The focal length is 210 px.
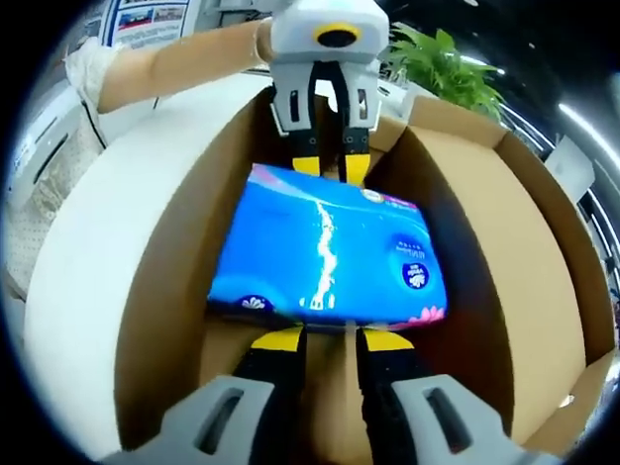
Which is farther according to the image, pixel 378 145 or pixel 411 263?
pixel 378 145

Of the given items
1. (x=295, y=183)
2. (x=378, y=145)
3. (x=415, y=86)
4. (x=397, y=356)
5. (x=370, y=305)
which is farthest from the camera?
(x=415, y=86)

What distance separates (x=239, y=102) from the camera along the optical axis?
0.330 m

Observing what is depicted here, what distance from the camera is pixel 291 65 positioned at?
11.1cm

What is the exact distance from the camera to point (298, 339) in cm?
9.2

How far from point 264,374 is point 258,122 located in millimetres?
175

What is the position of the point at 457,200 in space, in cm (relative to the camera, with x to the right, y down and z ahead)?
(10.0, -2.3, 11.5)

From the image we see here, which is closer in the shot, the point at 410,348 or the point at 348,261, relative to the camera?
the point at 410,348

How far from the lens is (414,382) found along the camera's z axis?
0.051 meters

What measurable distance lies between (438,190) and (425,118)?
10.6 cm

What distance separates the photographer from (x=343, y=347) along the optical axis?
126 mm

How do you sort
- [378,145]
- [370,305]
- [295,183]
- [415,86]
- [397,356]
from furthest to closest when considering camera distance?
[415,86], [378,145], [295,183], [370,305], [397,356]

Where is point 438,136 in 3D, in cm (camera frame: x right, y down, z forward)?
(13.7, -10.6, 17.6)

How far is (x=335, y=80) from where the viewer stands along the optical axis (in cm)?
13.2

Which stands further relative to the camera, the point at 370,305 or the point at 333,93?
the point at 333,93

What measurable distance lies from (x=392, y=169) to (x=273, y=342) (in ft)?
0.639

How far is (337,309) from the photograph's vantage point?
8.9cm

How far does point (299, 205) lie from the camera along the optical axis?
11.3 cm

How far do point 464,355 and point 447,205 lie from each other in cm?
10.2

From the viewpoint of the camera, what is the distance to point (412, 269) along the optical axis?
0.345ft

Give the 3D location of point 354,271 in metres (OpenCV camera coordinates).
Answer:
(0.021, 0.019, 0.099)

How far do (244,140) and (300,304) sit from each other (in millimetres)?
117

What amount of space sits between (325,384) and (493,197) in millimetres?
194
